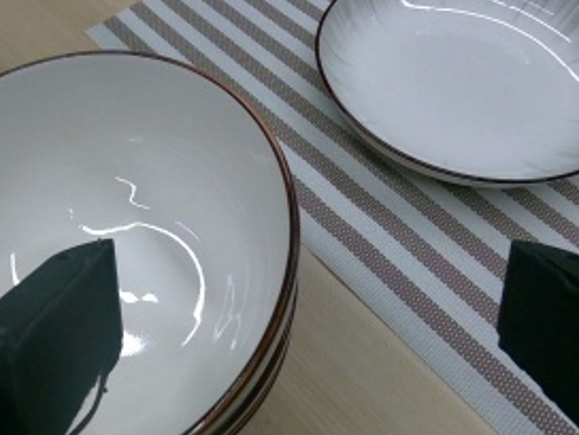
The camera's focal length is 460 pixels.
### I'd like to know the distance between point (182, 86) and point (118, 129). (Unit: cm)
3.1 cm

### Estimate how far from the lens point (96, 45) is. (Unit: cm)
31.5 cm

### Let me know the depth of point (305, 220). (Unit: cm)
25.1 cm

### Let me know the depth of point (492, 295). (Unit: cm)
23.2 cm

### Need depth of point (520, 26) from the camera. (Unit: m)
0.315 m

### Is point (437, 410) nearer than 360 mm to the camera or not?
yep

